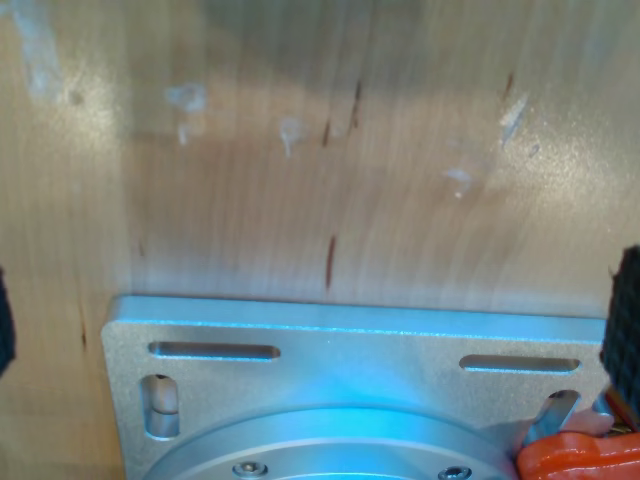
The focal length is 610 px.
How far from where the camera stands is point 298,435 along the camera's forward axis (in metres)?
0.170

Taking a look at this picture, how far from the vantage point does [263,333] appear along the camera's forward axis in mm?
156

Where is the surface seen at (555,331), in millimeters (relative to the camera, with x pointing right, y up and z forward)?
(61, -25, 165)

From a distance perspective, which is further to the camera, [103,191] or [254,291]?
[254,291]

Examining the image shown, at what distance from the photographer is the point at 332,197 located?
14.2 cm

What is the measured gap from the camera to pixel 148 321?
153 mm

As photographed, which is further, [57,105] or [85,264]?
[85,264]

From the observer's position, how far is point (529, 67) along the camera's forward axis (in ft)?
0.406

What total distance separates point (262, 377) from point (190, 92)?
81mm

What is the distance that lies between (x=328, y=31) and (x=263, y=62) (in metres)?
0.014

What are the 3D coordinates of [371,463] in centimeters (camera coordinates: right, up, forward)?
(1.2, -6.3, 17.0)

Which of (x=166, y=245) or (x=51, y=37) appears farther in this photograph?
(x=166, y=245)

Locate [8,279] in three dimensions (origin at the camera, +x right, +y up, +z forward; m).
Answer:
(-0.079, -0.010, 0.152)

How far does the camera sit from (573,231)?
0.151 meters

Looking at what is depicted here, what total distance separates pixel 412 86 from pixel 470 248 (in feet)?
0.157

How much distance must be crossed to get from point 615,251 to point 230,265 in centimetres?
9.8

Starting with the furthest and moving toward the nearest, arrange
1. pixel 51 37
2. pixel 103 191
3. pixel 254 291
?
pixel 254 291 → pixel 103 191 → pixel 51 37

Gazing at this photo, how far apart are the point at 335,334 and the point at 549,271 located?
0.058 m

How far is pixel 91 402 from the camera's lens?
0.603 feet

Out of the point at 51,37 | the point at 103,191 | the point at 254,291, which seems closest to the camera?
the point at 51,37

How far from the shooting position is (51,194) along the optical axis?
13.7cm

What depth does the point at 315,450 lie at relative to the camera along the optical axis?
6.72 inches

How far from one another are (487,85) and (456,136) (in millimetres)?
13
